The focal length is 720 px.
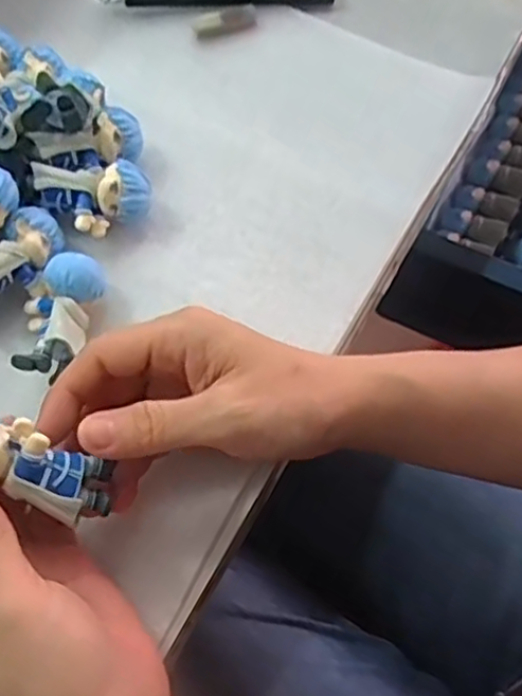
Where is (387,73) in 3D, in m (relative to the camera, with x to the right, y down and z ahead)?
(0.071, -0.153, 0.434)

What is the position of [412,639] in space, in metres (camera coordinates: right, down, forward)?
(0.106, 0.204, 0.484)

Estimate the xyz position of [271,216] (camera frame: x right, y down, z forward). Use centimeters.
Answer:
(0.5, -6.6, 38.3)

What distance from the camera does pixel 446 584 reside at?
18.84 inches

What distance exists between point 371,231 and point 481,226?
1.031ft

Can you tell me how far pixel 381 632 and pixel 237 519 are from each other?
0.244 meters

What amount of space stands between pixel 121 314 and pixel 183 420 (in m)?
0.114

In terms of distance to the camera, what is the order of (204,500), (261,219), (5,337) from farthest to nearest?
(261,219) > (5,337) > (204,500)

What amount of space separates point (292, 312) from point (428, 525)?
21.0 cm

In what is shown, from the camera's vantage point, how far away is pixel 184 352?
273mm

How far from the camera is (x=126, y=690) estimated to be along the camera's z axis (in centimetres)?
23.1

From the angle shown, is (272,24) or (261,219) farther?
(272,24)

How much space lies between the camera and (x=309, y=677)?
421 mm

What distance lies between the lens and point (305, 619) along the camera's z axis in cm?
45.6

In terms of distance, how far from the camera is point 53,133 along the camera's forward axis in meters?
0.363

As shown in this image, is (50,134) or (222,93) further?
(222,93)

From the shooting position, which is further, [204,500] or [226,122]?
[226,122]

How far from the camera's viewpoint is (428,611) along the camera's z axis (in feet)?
1.582

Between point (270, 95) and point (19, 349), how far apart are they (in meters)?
0.199

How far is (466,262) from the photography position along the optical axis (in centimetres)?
56.3

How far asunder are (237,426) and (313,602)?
28.2 cm

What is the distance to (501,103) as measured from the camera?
2.440ft

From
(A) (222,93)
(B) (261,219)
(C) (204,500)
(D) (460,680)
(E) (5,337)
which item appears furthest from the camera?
(D) (460,680)
